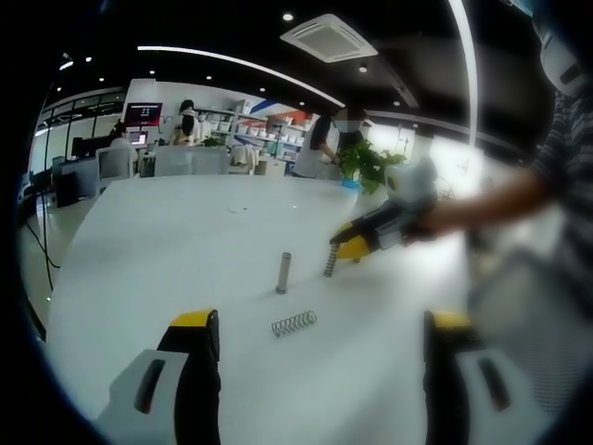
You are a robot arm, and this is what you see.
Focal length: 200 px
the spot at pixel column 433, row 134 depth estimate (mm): 3702
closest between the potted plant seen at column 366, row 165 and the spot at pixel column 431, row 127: potted plant seen at column 366, row 165
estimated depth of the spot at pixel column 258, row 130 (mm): 4386
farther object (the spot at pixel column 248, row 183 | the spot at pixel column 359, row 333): spot at pixel column 248, row 183
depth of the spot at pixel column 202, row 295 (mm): 205
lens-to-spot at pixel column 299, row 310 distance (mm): 230
